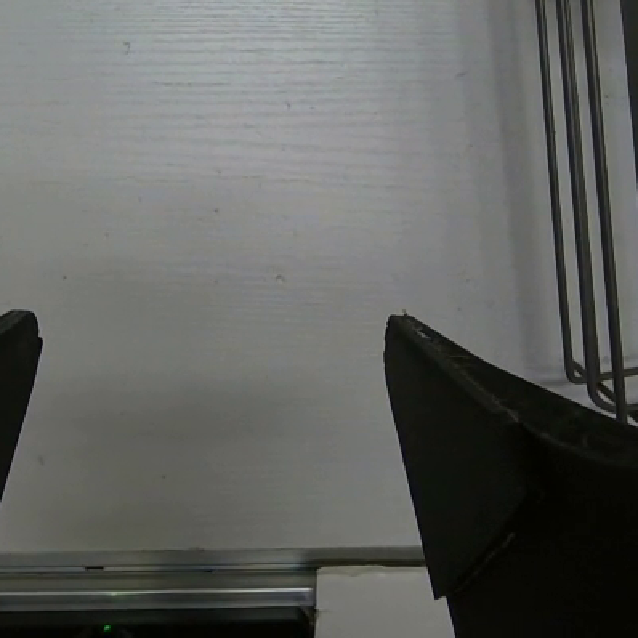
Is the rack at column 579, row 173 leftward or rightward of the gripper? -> right
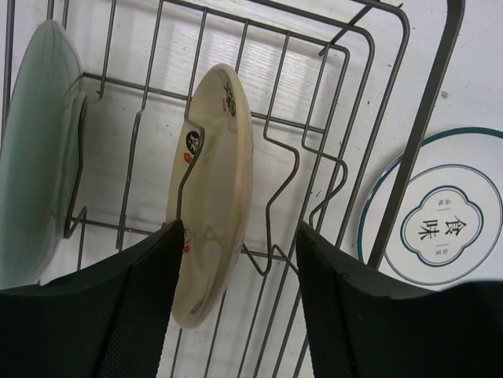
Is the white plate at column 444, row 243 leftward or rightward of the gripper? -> right
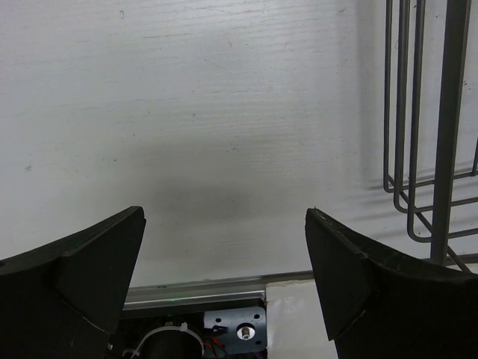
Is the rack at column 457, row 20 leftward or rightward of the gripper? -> right
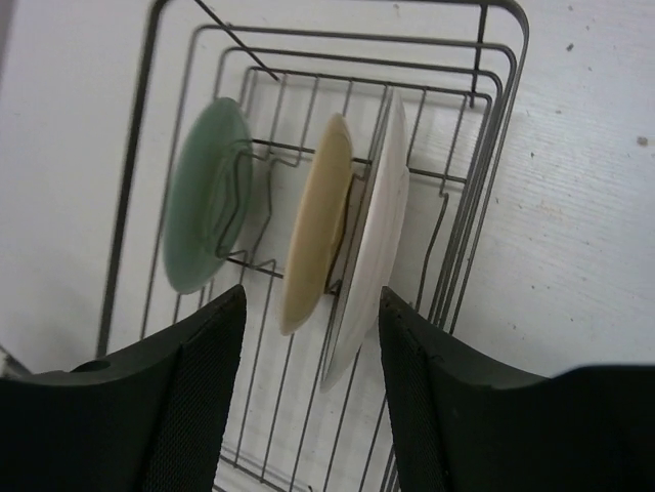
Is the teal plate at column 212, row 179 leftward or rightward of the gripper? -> left
